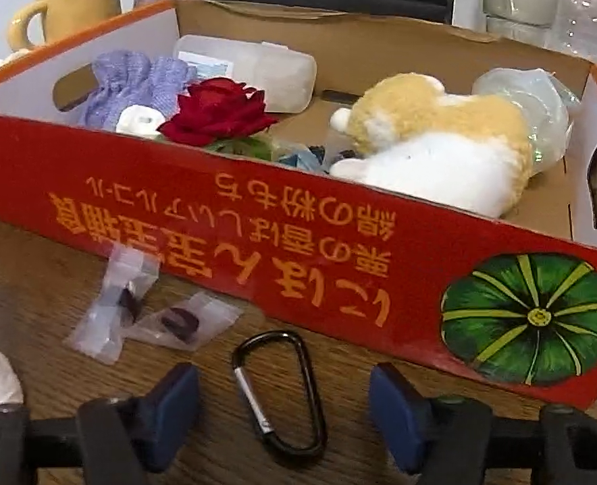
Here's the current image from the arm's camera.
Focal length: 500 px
I'd like the distance from the camera to pixel column 454, row 225.
approx. 13.5 cm
how far away is pixel column 490, row 132 from pixel column 406, row 363
approx. 11.1 cm
which one closer to camera, pixel column 385, row 476 or pixel column 406, row 363?
pixel column 385, row 476
Hey, which is nearer the camera, pixel column 577, row 184 or pixel column 490, row 132?
pixel column 490, row 132
Find the depth of pixel column 581, row 117.
approx. 28.6 cm
